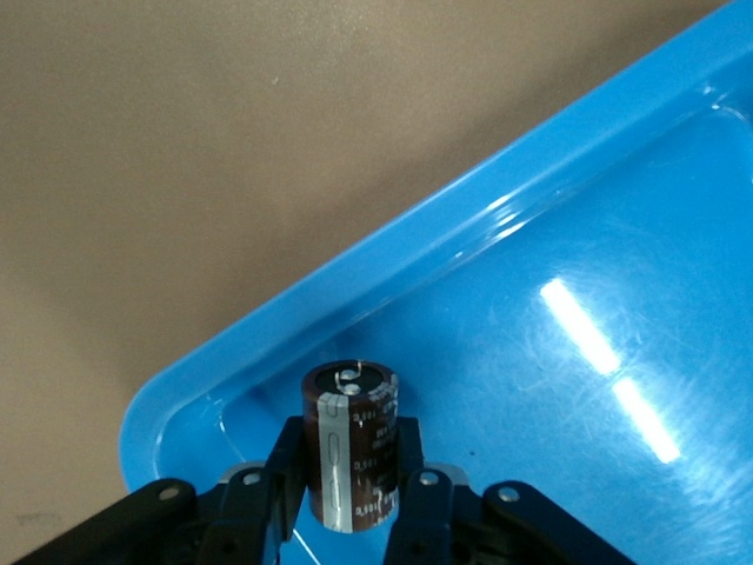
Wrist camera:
Edge to edge, how wide is the dark brown electrolytic capacitor at (350, 443), in cm? Answer: Roughly 3 cm
Report the longest visible dimension of the dark brown electrolytic capacitor at (350, 443). [cm] Answer: Roughly 5 cm
